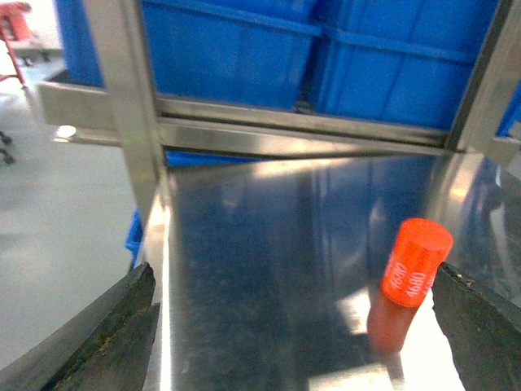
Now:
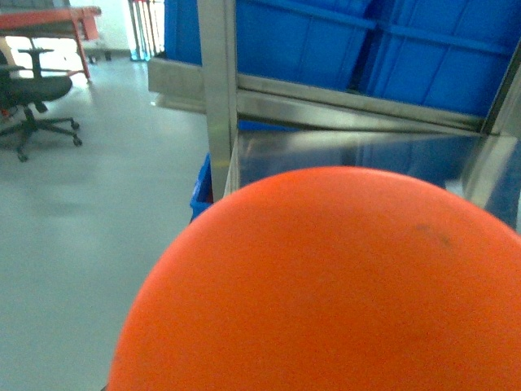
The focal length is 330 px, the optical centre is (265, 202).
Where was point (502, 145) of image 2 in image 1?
[469, 163]
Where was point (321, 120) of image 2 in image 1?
[267, 148]
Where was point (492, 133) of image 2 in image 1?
[457, 149]
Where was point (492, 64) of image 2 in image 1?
[453, 73]
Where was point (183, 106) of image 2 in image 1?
[94, 138]
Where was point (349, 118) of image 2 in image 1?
[299, 143]
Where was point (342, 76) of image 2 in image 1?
[287, 90]
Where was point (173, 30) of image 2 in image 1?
[72, 44]
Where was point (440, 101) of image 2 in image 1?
[399, 115]
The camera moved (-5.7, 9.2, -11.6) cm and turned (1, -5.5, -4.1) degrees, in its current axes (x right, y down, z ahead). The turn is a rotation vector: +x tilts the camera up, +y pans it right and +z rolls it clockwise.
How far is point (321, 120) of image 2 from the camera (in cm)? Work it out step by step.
Match in image 1: (267, 148)
Lens distortion: small
Without the rotation = (267, 148) rotated by (-1, 5.5, 4.1) degrees = (302, 155)
Shift in y = 155 - 120 = 35 px
Pixels from centre = 155 - 202 = -47 px
Depth = (focal length · move down - pixels from centre · move ahead) / shift = (330 · 9.2 - (-47) · (-11.6)) / 35 = (3036 - 545.2) / 35 = 2490.8 / 35 = 71.2 cm
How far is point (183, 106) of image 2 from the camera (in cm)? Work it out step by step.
Match in image 1: (94, 138)
Lens distortion: small
Without the rotation = (94, 138) rotated by (-1, 5.5, 4.1) degrees = (137, 136)
Shift in x = 137 - 183 = -46 px
Pixels from centre = 137 - 265 = -128 px
Depth = (focal length · move right - pixels from centre · move ahead) / shift = (330 · (-5.7) - (-128) · (-11.6)) / (-46) = (-1881 - 1484.8) / (-46) = -3365.8 / (-46) = 73.2 cm
